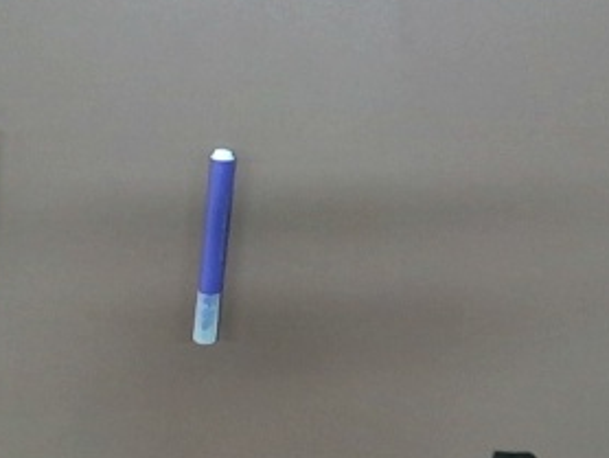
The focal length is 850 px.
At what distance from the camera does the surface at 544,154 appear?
55.3 centimeters
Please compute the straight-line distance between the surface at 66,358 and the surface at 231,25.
25.5 centimeters
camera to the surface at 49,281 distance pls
58.1 centimeters
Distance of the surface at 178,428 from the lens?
60.5 centimeters
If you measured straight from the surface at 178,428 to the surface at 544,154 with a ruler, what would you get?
31.2 centimeters
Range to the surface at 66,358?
59.4 centimeters
